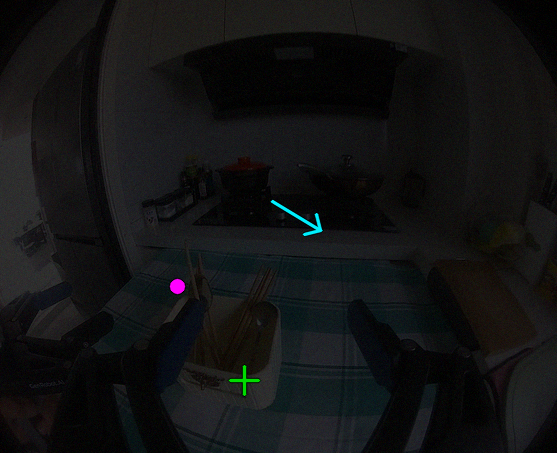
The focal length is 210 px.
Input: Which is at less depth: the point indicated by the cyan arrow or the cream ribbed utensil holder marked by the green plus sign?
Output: The cream ribbed utensil holder marked by the green plus sign.
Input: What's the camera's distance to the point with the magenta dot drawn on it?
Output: Roughly 53.3cm.
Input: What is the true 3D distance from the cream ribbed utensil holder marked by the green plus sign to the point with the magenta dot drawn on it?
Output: Roughly 40.7cm.
